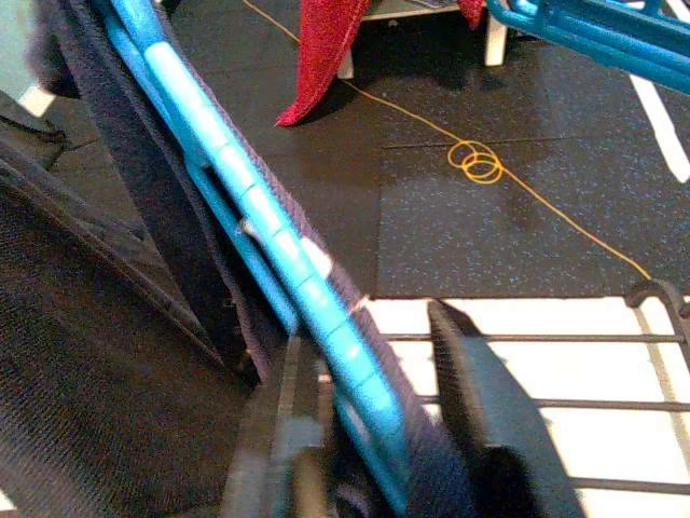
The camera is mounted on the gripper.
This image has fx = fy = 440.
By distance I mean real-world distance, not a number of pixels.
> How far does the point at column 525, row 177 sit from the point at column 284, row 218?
104.1 centimeters
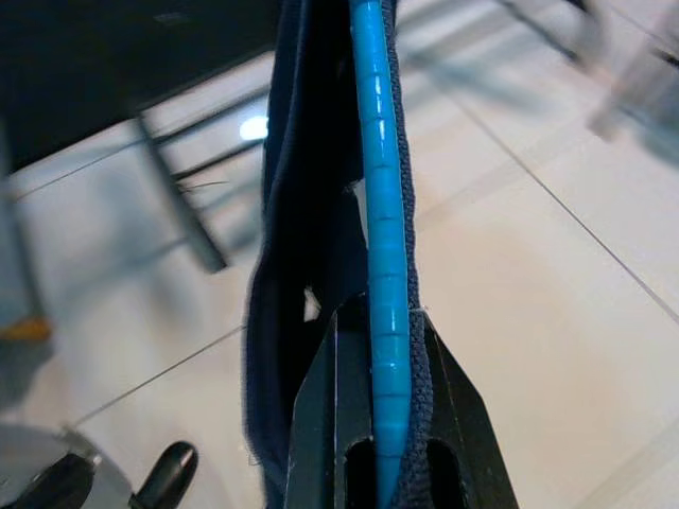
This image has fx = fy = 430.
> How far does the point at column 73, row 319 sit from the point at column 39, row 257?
17.4 centimeters
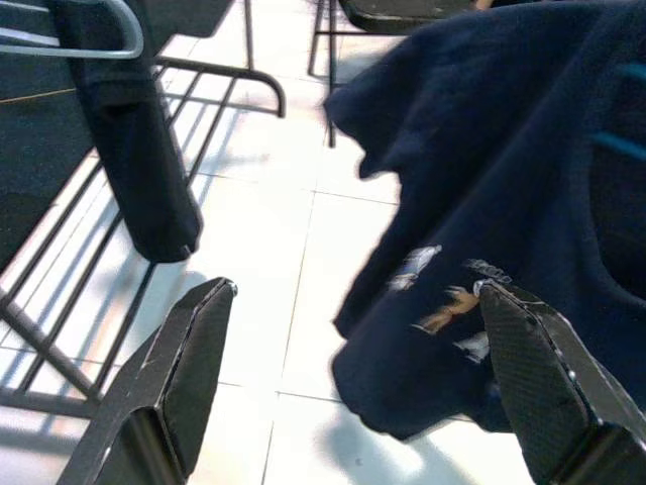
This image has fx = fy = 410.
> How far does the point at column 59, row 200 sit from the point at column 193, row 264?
36.8 centimeters
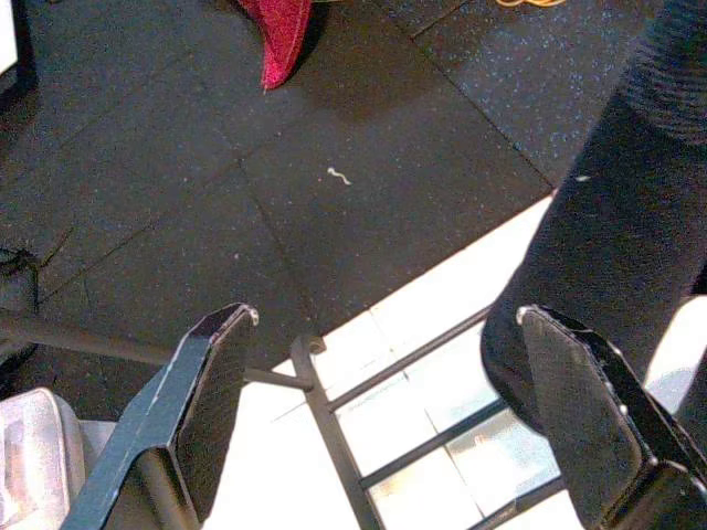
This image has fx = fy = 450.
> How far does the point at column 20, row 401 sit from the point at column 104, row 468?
62.6 centimeters
